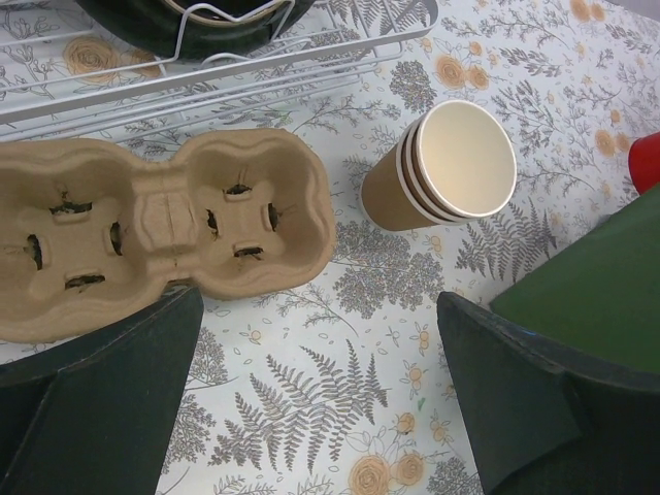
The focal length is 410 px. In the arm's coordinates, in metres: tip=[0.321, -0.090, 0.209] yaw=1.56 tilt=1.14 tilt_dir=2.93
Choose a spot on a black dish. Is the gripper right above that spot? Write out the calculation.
Black dish: at (145, 23)
Where the gripper would land: (224, 322)
Error right in the picture ≈ -0.078 m
Error up in the picture ≈ 0.192 m
Picture right, in the arm's axes = (cos(yaw), sin(yaw)) = (cos(1.56), sin(1.56)) = (0.011, 1.000)
Picture up, in the arm's axes = (-sin(yaw), cos(yaw)) = (-1.000, 0.011)
Move = error right × picture right + error up × picture up = -0.078 × (0.011, 1.000) + 0.192 × (-1.000, 0.011) = (-0.193, -0.076) m
Goal = tip + move = (0.321, -0.090) + (-0.193, -0.076) = (0.128, -0.166) m
Length of the move = √((-0.193)² + (-0.076)²) = 0.207 m
Lined up (within 0.02 m)? 0.207 ≥ 0.02, so no
